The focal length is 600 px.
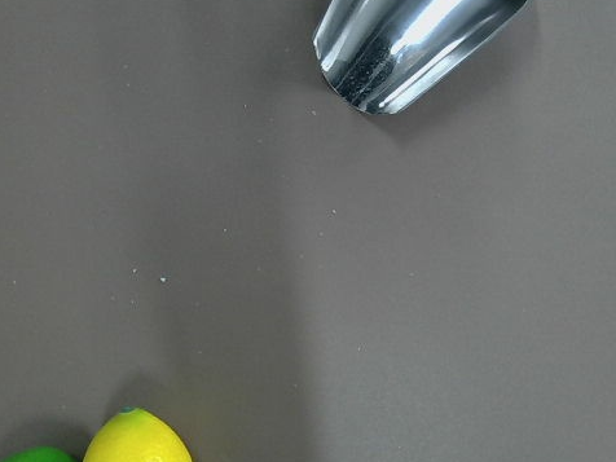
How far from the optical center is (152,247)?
0.39 meters

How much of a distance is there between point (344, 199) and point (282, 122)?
6.3cm

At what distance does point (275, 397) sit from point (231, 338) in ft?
0.15

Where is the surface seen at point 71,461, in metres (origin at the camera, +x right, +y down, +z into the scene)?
(-0.146, 0.143, 0.382)

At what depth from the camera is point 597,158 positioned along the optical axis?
352 mm

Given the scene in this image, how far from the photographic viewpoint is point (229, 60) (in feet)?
1.24

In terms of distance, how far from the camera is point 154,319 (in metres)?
0.39

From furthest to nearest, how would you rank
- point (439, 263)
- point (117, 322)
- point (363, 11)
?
point (117, 322), point (439, 263), point (363, 11)

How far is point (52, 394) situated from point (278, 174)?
0.21m

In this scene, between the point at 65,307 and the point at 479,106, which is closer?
the point at 479,106

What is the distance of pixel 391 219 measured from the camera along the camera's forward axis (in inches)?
14.53

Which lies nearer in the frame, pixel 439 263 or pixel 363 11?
pixel 363 11

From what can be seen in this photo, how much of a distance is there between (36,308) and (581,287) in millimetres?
345

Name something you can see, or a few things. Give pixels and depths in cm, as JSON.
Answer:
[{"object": "metal scoop", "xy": [430, 1], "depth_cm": 33.6}]

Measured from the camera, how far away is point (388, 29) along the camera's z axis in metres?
0.34

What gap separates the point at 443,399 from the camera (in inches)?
14.57

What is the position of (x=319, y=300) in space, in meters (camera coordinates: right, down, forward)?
(0.007, 0.044, 0.377)

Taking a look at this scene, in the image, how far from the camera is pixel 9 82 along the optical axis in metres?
0.40
